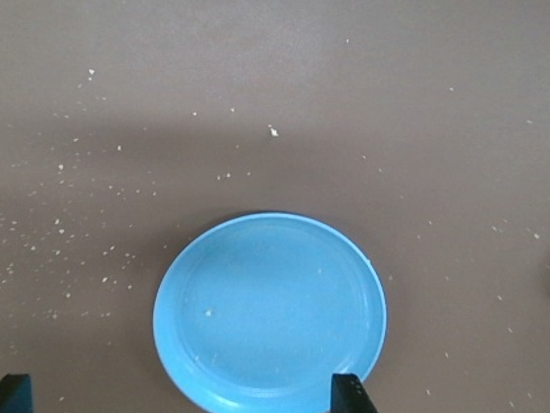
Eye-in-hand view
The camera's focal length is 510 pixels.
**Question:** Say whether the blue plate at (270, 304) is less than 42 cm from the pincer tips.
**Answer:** yes

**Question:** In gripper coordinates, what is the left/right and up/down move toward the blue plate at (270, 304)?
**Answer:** 5.8 cm right, 6.1 cm down

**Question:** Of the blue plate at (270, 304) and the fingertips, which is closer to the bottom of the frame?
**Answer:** the fingertips

